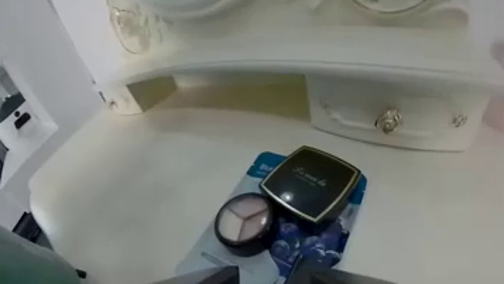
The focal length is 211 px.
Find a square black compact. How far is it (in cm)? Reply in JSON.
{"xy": [309, 185], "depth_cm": 17.1}
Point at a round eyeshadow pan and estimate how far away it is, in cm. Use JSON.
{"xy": [241, 222], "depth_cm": 16.4}
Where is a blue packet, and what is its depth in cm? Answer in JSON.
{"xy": [330, 236], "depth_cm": 15.4}
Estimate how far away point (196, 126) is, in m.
0.329
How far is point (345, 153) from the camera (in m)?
0.219
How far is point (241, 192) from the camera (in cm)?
20.9
